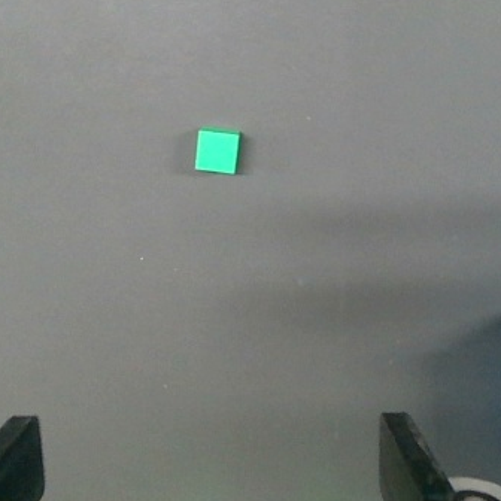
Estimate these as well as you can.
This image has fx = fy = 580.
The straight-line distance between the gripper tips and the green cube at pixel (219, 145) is 38.9 centimeters.
